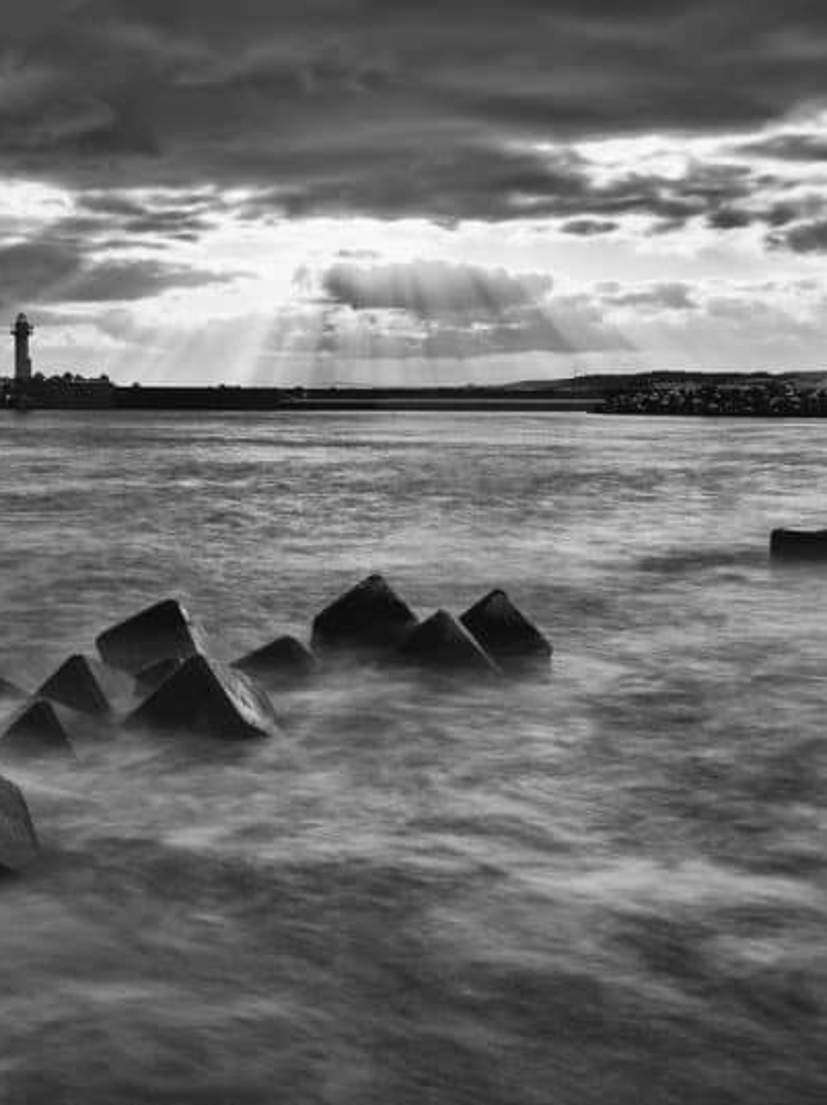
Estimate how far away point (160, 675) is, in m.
7.252
